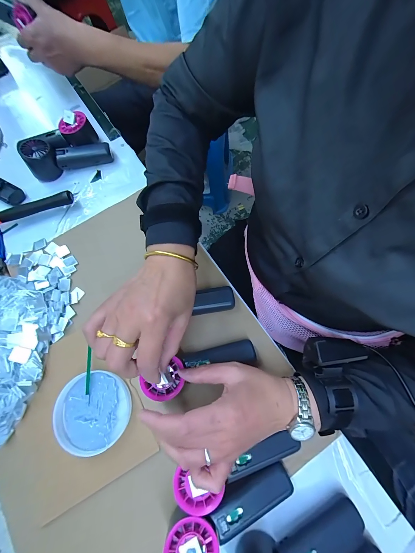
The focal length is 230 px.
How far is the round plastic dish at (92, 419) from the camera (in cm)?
31.7
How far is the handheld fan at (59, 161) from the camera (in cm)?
45.6
